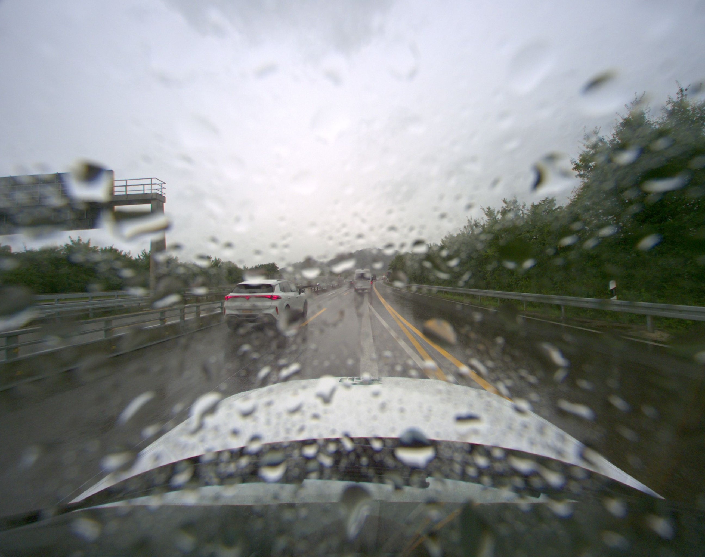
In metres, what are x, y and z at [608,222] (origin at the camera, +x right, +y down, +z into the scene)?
(10.51, -2.26, 11.06)

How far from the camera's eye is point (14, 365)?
4026 millimetres

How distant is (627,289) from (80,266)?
55673mm

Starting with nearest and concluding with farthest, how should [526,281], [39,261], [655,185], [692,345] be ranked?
[692,345] < [655,185] < [526,281] < [39,261]

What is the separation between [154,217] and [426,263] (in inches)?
1274

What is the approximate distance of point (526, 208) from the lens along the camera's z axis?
54.3 feet

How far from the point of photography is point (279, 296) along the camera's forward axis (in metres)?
7.78

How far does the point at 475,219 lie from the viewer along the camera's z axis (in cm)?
2428

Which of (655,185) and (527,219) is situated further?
(527,219)

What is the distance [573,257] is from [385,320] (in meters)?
10.3

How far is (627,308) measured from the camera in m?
7.31

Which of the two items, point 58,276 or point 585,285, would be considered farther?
point 58,276

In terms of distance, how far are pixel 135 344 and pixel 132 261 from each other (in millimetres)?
52366

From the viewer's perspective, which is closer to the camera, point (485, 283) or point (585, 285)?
point (585, 285)

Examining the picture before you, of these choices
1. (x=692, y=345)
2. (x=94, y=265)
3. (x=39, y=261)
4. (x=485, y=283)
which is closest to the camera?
(x=692, y=345)

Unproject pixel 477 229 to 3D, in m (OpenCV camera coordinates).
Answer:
(10.98, -4.27, 24.19)

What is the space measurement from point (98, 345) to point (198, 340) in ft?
6.46

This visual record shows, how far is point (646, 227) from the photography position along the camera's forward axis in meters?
9.43

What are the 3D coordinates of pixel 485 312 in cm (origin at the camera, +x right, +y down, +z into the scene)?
(726, 197, 1498)

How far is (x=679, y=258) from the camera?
347 inches

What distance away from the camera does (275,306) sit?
7.36m

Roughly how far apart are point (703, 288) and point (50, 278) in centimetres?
5154

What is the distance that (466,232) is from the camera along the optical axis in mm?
26560
